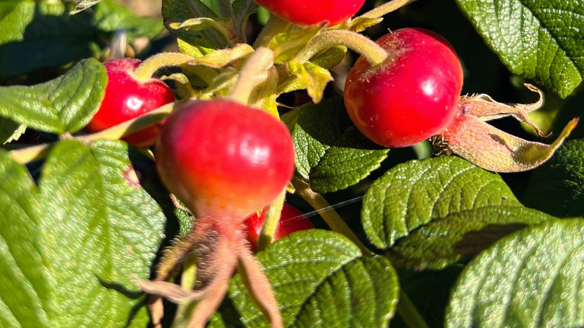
How wide does the orange-red fruit seen at (224, 159) measure in cm? Number only.
=> 2.3
What's the as-the-crow-flies distance from the orange-red fruit seen at (224, 159) to the curled brown sepal seen at (209, 288) in cm? Number only.
=> 2.1
i need the depth for the orange-red fruit seen at (224, 159)
(Unit: cm) Number only.
=> 20.3
